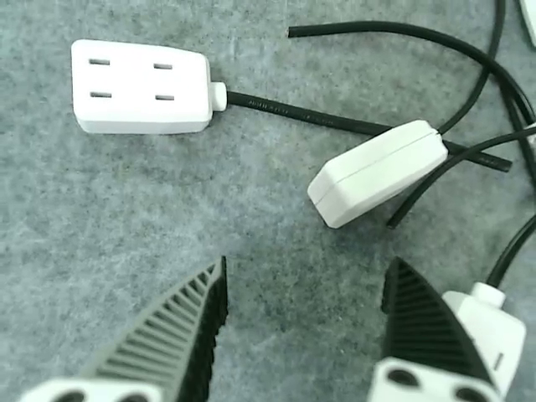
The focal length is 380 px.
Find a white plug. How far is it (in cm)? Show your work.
Location: (132, 88)
Edges: (73, 85), (225, 88)
Size in pixels = √((225 − 73)² + (88 − 85)²) = 152 px
True size ≈ 5.6 cm
Distance = focal length × true size ÷ size in pixels = 380 × 5.6 ÷ 152 = 14.0 cm
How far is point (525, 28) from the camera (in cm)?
18.9
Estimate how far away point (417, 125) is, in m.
0.147
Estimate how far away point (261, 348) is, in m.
0.151
